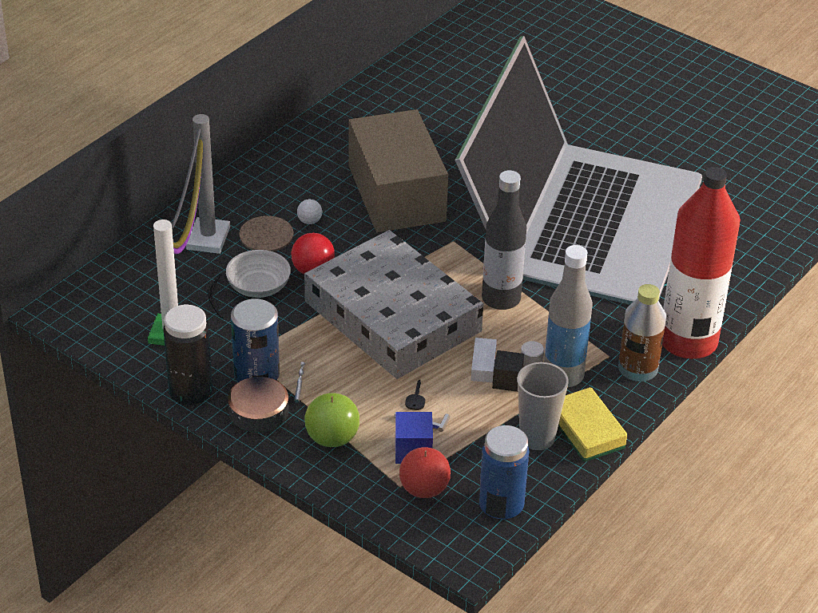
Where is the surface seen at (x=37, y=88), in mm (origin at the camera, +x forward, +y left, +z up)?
(4369, 866, 507)

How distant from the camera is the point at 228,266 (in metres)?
2.86

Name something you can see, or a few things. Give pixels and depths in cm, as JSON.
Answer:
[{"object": "laptop", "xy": [572, 190], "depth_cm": 304.4}, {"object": "box", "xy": [393, 303], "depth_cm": 275.6}]

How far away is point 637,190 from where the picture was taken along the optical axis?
10.000 ft

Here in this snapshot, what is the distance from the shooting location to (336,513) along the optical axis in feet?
8.29

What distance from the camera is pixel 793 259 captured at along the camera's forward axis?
9.664 ft

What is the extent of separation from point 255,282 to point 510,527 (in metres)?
0.61

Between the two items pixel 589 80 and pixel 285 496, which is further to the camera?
pixel 589 80

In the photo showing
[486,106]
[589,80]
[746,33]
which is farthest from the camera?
[746,33]

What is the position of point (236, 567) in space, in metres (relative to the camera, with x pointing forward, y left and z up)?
(3.303, 0.303, -0.461)

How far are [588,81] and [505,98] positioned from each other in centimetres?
39.9

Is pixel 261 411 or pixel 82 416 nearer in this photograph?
pixel 261 411

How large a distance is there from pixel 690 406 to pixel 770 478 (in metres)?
0.23

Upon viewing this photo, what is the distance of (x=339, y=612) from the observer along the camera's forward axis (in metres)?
3.23

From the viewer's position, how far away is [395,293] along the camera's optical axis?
277.3 centimetres

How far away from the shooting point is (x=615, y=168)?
309.1cm

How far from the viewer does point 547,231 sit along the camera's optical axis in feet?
9.72

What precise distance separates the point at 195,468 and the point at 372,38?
2.775 feet
